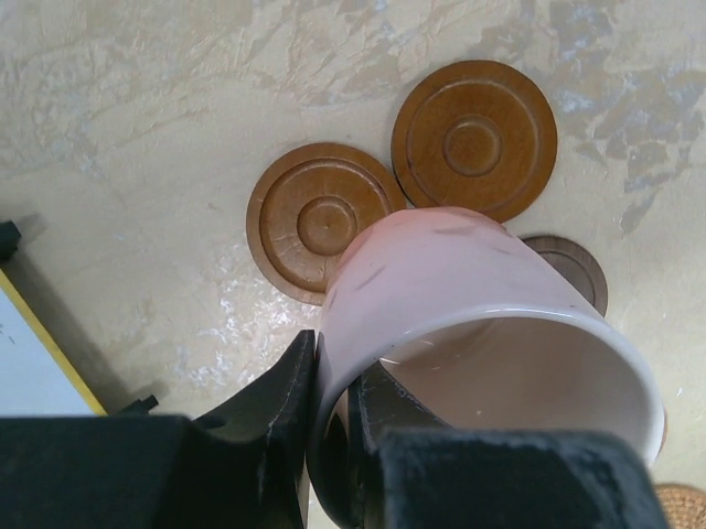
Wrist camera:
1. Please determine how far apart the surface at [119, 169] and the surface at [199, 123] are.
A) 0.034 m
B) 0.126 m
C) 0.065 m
C
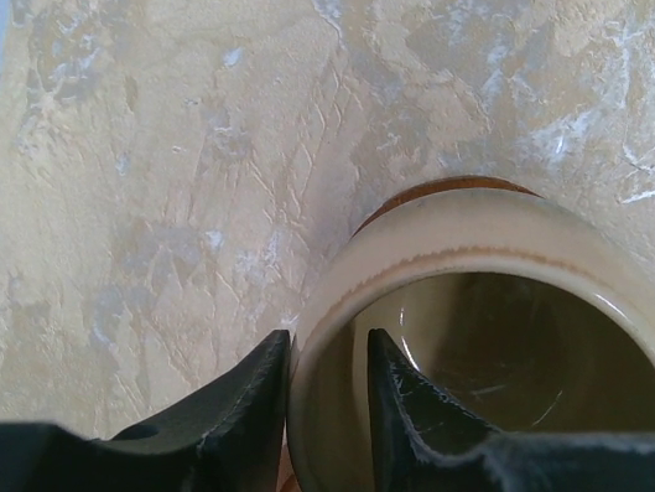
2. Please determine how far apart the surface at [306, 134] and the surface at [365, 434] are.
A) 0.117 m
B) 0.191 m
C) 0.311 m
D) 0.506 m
A
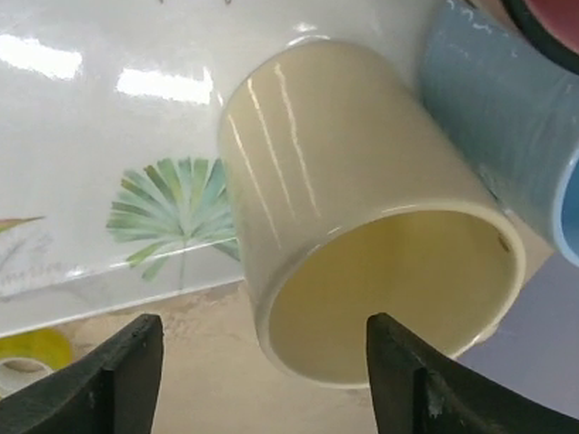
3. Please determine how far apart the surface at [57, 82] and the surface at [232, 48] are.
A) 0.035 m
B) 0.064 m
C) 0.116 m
B
